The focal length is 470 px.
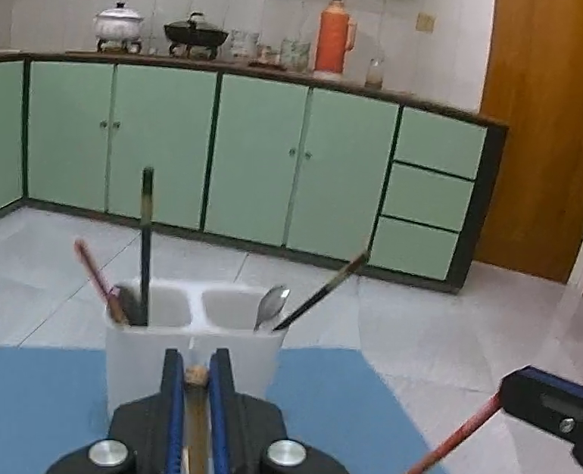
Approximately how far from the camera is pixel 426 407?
127.0 centimetres

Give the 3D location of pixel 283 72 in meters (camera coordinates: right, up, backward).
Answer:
(-0.013, 0.650, -1.775)

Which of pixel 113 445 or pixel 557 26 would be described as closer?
pixel 113 445

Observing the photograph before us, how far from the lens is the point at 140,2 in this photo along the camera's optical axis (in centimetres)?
216.5

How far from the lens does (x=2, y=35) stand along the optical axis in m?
2.164

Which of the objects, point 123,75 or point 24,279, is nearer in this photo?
point 24,279

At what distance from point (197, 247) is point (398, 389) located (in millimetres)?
1052

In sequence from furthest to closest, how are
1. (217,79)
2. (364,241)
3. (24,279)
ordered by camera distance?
(364,241) > (217,79) > (24,279)

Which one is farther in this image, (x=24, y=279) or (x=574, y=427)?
(x=24, y=279)

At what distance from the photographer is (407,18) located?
211.3 centimetres

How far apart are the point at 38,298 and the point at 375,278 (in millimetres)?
1365

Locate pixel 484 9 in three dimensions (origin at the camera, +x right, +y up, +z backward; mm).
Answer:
(1040, 1142, -2047)

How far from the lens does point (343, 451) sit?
411mm

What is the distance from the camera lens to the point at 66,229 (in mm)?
1898

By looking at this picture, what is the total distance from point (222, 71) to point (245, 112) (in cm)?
18.8

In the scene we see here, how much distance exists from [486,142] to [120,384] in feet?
5.792

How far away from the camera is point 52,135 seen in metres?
1.912

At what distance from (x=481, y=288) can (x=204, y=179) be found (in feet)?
4.671

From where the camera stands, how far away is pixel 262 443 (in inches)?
3.26

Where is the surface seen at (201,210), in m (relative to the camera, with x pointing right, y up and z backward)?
(-0.387, 0.113, -1.980)

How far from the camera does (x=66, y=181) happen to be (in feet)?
6.524

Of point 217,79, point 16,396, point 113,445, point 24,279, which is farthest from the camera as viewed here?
point 217,79

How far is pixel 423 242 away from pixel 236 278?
2.633 ft
